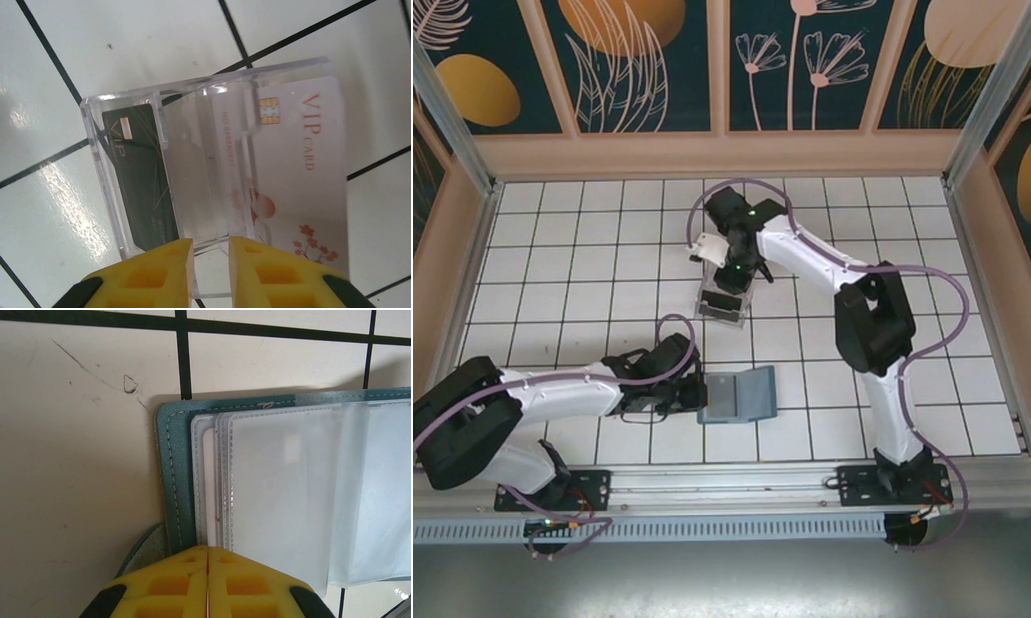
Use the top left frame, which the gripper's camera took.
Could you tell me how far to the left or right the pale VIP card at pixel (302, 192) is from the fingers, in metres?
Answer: right 0.040 metres
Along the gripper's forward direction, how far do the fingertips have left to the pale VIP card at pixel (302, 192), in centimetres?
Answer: 2.4 centimetres
